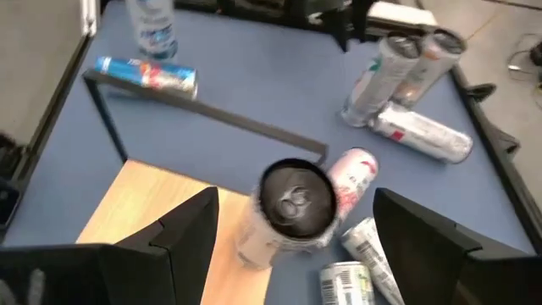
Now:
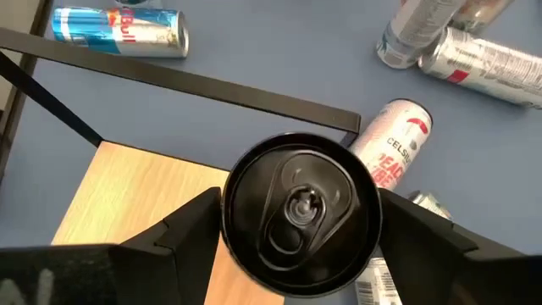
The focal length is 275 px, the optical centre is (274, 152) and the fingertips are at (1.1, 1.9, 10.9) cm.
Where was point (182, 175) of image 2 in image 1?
[192, 189]
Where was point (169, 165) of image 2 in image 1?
[182, 181]
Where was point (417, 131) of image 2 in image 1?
[368, 171]
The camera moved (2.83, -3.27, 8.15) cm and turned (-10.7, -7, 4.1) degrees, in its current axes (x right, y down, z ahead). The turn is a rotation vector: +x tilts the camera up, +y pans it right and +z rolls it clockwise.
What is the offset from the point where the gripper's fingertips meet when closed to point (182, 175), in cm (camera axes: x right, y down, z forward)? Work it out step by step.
Match in image 1: (192, 189)
Lens distortion: small
With the camera's turn undone = (192, 189) rotated by (10.7, 7, -4.1) degrees = (229, 141)
Disparity in x = 229 − 182 = 47 px
Pixels from centre = 229 − 274 = -45 px
Depth = (focal length × move right − pixels from centre × move ahead) ÷ disparity = (275 × 2.83 − (-45) × 8.15) ÷ 47 = (778.25 − (-366.75)) ÷ 47 = 1145 ÷ 47 = 24.4 cm
Right of the camera = (x − centre x) × depth ÷ focal length = (182 − 274) × 24.4 ÷ 275 = -8.2 cm
Down from the camera = (y − centre y) × depth ÷ focal length = (175 − 152) × 24.4 ÷ 275 = 2.0 cm
From the fingertips = (right, down, depth) − fingertips = (-8.2, 2.0, 24.4) − (1.1, 1.9, 10.9) = (-9.3, 0.1, 13.5) cm
Between the fingers? no
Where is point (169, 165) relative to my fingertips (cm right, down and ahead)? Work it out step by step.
Match in image 1: (182, 181)
Lens distortion: small
With the camera's turn undone = (182, 181) rotated by (10.7, 7, -4.1) degrees = (219, 134)
Disparity in x = 219 − 169 = 50 px
Pixels from centre = 219 − 274 = -55 px
Depth = (focal length × move right − pixels from centre × move ahead) ÷ disparity = (275 × 2.83 − (-55) × 8.15) ÷ 50 = (778.25 − (-448.25)) ÷ 50 = 1226.5 ÷ 50 = 24.5 cm
Right of the camera = (x − centre x) × depth ÷ focal length = (169 − 274) × 24.5 ÷ 275 = -9.4 cm
Down from the camera = (y − centre y) × depth ÷ focal length = (165 − 152) × 24.5 ÷ 275 = 1.2 cm
From the fingertips = (right, down, depth) − fingertips = (-9.4, 1.2, 24.5) − (1.1, 1.9, 10.9) = (-10.5, -0.7, 13.6) cm
Between the fingers? no
